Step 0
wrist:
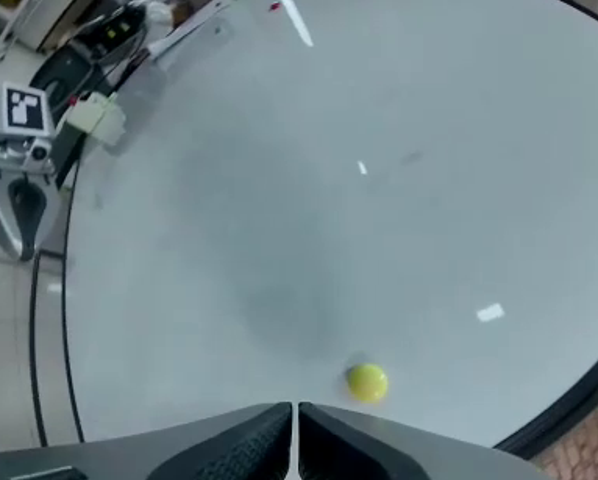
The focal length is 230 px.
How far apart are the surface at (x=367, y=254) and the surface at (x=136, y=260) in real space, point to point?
approximately 67 centimeters
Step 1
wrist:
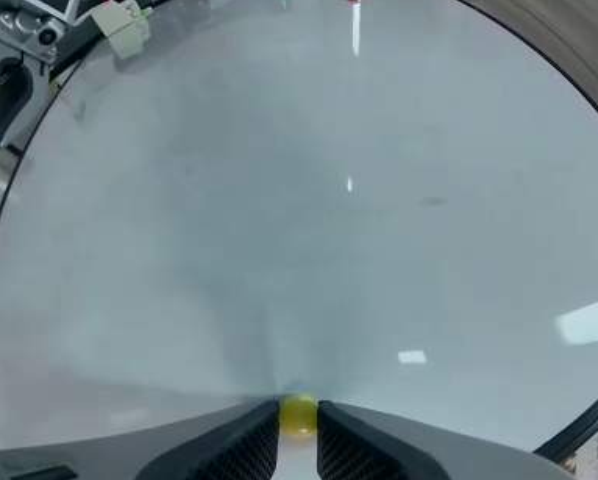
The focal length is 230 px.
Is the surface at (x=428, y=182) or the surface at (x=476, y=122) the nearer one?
the surface at (x=428, y=182)
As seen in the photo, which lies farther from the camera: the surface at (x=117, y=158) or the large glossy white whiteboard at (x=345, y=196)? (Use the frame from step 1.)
the surface at (x=117, y=158)
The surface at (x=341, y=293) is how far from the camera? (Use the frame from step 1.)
approximately 11 centimeters
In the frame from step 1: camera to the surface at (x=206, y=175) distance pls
approximately 16 centimeters
